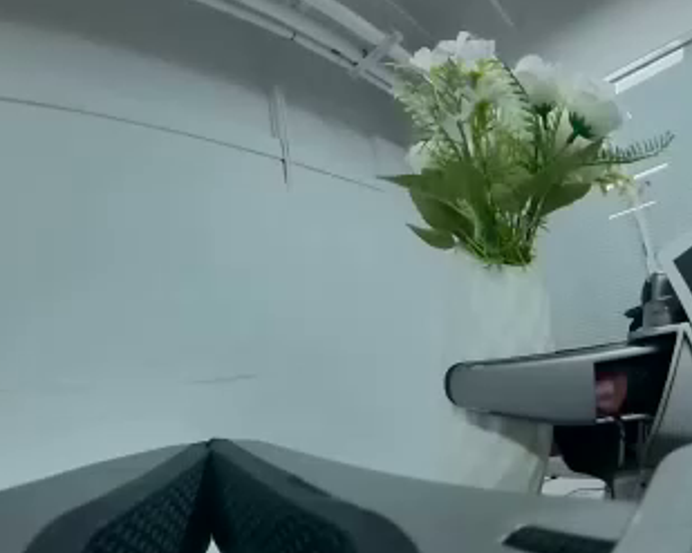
[request] Need the closer of the spot at pixel x=48, y=448 and the spot at pixel x=175, y=227 to the camera.
[reply] spot at pixel x=48, y=448
[request] Need the closer of the spot at pixel x=258, y=198 and the spot at pixel x=97, y=113 to the camera.
[reply] spot at pixel x=97, y=113
[request] Need the closer of the spot at pixel x=110, y=184 and the spot at pixel x=363, y=92 to the camera.
[reply] spot at pixel x=110, y=184
